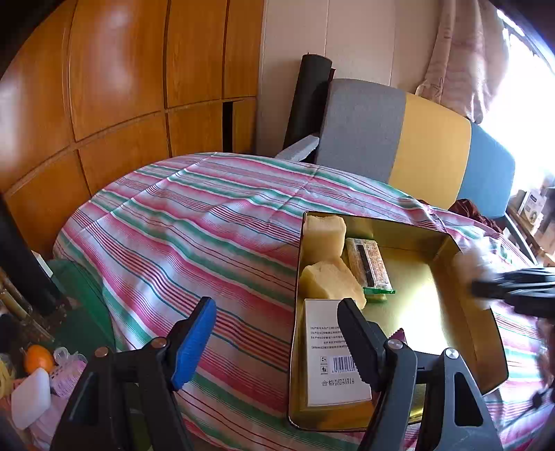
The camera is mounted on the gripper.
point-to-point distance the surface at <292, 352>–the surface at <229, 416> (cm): 9
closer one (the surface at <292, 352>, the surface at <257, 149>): surface at <292, 352>
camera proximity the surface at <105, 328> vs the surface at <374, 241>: surface at <105, 328>
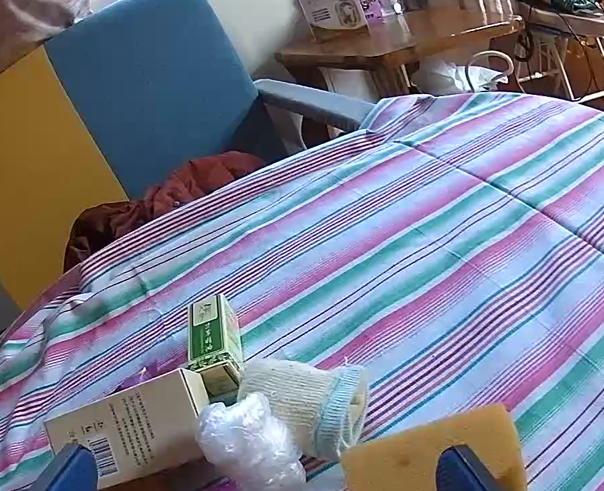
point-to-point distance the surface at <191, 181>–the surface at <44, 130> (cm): 40
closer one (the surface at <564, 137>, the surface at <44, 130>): surface at <564, 137>
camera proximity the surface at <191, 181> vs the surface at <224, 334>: surface at <224, 334>
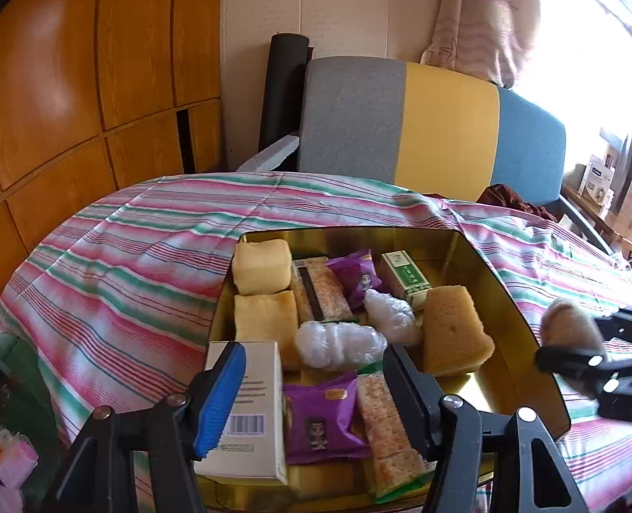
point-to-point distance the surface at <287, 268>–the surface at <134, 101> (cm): 88
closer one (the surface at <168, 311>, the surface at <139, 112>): surface at <168, 311>
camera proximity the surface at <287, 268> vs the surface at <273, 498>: surface at <273, 498>
